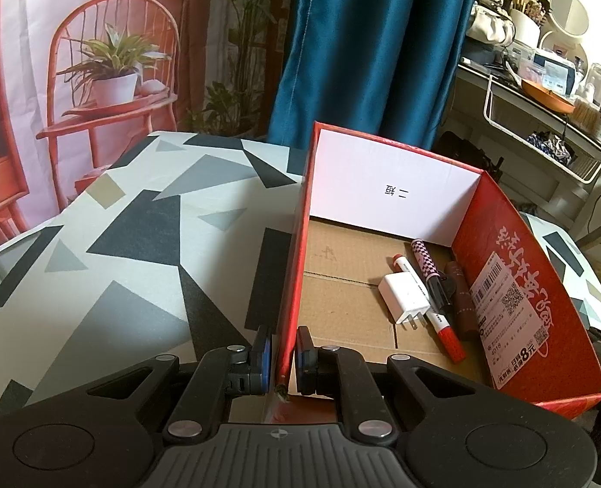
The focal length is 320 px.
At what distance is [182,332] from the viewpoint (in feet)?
0.778

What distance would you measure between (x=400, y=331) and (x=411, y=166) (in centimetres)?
18.1

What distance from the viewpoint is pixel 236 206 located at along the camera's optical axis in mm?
395

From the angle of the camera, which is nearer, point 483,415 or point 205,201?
point 483,415

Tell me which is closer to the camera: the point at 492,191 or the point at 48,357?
the point at 48,357

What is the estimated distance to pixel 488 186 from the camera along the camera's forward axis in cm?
32.1

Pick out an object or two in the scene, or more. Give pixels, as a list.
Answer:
- red cardboard box [293, 263]

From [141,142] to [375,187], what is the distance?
1.344ft

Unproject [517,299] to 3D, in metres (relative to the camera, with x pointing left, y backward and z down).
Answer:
(-0.196, -0.239, 0.048)

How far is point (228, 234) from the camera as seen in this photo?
34.8 cm

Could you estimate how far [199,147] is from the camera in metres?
0.519

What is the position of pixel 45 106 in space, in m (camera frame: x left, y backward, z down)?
(0.644, -0.571, -0.362)

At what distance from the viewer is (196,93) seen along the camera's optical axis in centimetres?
98.8

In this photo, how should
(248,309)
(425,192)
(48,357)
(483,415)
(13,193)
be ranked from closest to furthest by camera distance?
(483,415) < (48,357) < (248,309) < (425,192) < (13,193)

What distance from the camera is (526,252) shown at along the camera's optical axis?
0.784 feet

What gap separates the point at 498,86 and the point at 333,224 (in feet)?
1.884

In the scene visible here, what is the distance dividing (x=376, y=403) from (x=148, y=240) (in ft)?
1.000

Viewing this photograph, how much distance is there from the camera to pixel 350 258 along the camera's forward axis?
0.351 meters
